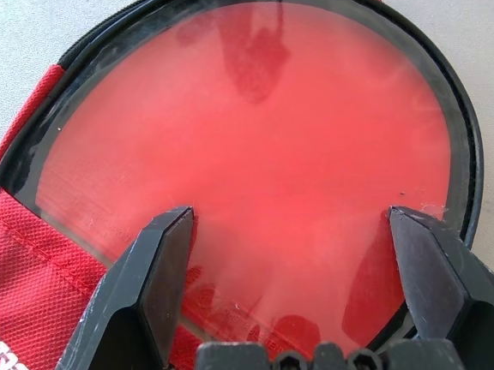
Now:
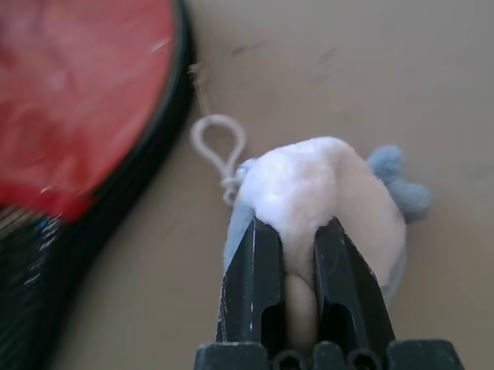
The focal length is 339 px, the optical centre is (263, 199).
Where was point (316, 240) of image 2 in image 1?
on the gripper
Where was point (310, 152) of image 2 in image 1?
out of view
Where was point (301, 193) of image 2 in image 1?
out of view
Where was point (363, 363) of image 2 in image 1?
on the gripper
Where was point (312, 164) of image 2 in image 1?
out of view
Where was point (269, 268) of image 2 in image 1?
on the gripper
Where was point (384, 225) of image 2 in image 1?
out of view
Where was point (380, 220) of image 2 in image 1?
out of view
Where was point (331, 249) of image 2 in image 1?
on the gripper
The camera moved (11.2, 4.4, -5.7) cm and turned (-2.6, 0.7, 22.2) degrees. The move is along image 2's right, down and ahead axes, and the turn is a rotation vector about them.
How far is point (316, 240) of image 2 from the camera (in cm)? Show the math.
Same point in image 1: it moves with the camera, so can't triangulate
Depth by eye ~ 9.6 cm
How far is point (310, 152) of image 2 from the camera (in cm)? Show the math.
Same point in image 1: out of view, so can't triangulate
Depth by eye ~ 11.2 cm
